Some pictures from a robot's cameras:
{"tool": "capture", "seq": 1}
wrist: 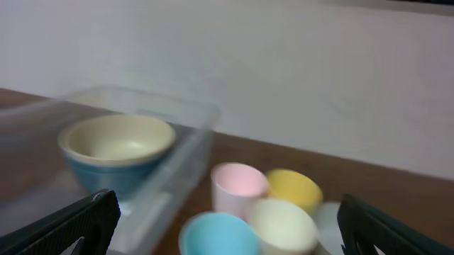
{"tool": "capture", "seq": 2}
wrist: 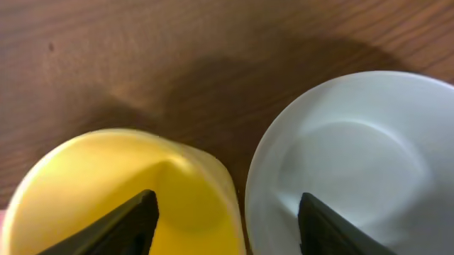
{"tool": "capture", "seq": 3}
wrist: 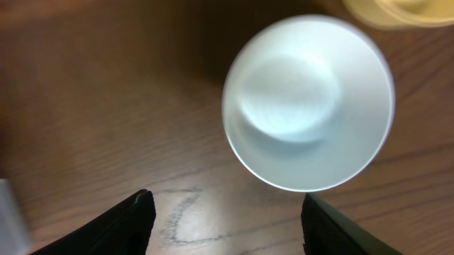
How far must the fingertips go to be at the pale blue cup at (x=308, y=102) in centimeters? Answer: 13.7
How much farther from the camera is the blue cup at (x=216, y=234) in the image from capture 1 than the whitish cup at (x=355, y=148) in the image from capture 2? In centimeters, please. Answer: 13.0
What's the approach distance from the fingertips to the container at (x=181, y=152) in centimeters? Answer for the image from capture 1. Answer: 17.0
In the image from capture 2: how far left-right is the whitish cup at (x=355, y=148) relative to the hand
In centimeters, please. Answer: right 8.0
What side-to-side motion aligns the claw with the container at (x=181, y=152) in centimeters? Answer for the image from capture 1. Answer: left 5.4
